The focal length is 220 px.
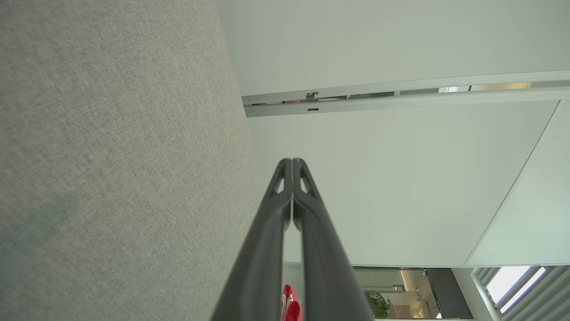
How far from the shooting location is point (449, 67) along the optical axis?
2.016 ft

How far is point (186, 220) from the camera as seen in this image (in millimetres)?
217

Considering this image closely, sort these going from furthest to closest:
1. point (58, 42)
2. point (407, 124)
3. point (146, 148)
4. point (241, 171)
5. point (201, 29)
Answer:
1. point (407, 124)
2. point (241, 171)
3. point (201, 29)
4. point (146, 148)
5. point (58, 42)

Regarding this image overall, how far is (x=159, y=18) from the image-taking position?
0.630 feet

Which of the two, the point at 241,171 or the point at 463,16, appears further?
the point at 463,16

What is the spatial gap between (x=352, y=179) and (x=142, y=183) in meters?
0.785

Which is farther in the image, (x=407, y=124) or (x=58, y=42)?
(x=407, y=124)

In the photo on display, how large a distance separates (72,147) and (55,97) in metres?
0.029

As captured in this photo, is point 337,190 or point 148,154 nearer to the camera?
point 148,154

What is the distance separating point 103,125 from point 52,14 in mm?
67

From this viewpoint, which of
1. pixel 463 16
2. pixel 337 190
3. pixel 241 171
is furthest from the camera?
pixel 337 190

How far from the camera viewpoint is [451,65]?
2.008 ft

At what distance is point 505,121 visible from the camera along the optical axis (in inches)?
26.29

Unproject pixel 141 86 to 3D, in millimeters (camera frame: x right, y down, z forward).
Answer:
(-117, -54, 171)

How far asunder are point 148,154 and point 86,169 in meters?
0.049

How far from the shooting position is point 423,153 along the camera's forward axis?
0.756 m

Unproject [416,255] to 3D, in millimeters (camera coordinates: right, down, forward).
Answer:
(647, 508, 1054)

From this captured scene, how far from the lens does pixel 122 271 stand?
5.88 inches

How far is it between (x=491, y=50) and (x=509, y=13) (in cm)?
9.5

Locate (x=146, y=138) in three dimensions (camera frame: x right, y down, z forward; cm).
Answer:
(-11.4, -1.2, 17.4)

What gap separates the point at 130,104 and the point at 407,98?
721 mm

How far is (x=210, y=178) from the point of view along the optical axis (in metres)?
0.264

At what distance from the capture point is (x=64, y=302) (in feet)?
0.374
